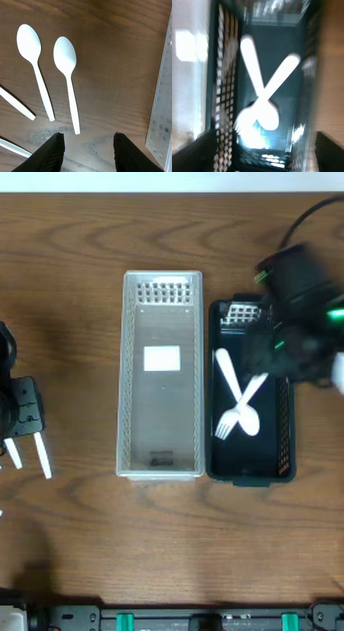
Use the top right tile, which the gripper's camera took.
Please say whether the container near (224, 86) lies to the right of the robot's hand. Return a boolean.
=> false
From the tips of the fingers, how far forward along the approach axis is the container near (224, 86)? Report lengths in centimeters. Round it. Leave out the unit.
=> 13
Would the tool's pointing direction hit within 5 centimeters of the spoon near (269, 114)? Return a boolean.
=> false
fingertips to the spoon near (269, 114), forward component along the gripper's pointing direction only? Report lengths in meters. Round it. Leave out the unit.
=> 0.15
